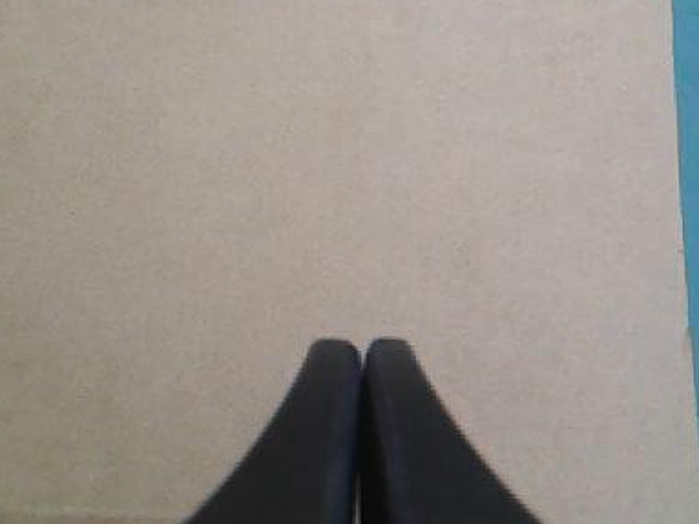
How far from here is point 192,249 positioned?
0.290m

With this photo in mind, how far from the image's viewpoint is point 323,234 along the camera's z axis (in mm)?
293

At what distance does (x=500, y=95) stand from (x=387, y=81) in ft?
0.128

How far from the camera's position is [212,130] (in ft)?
0.973

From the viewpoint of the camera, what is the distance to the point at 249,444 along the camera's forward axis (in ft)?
0.919

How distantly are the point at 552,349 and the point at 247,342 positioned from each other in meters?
0.096

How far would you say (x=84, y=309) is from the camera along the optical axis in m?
0.284

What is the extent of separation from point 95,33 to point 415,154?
115 mm

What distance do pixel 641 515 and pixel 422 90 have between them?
0.491ft

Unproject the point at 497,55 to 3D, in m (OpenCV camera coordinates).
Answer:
(0.051, -0.071, 0.307)

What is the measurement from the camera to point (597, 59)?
1.012ft

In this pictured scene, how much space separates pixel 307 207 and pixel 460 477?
0.212m

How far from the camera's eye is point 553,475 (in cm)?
28.4

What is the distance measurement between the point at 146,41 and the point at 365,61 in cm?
7.5

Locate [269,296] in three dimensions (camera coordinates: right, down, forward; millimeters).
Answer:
(-25, 11, 288)

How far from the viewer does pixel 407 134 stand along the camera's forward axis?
0.987ft

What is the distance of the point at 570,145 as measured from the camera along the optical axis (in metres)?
0.303

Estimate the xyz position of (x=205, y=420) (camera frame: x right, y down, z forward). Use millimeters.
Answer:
(-44, 48, 281)
